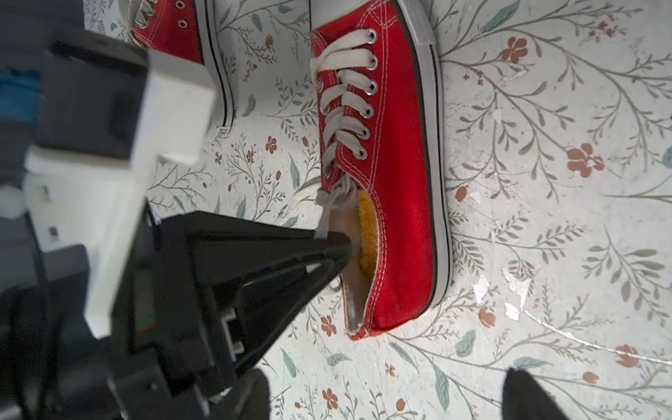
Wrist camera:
Prompt: In the actual world, the point at [112, 70] is how far from the point at [111, 167]?
(a) 5 cm
(b) 3 cm
Response: (b) 3 cm

Prompt: Tell me the distance between the camera and the point at [135, 174].
(a) 15 cm
(b) 10 cm
Response: (a) 15 cm

Prompt: which one is more distant the point at [538, 334] or the point at [603, 245]
(a) the point at [538, 334]
(b) the point at [603, 245]
Response: (a) the point at [538, 334]

Prompt: If you stretched a string from the point at [135, 174] straight to the point at [297, 343], how long would it be?
(a) 28 cm
(b) 57 cm
Response: (a) 28 cm

Prompt: Relative to the camera, is the point at [622, 324] nearer than the point at [111, 167]?
(a) No
(b) Yes
Response: (a) No

Prompt: Please compute the straight-line distance between the point at [538, 334] and the point at [622, 324].
(a) 5 cm
(b) 23 cm
(c) 10 cm
(d) 2 cm
Response: (a) 5 cm

Prompt: How far does the camera sit from the point at [112, 70]?
(a) 13 cm
(b) 48 cm
(c) 90 cm
(d) 25 cm
Response: (a) 13 cm

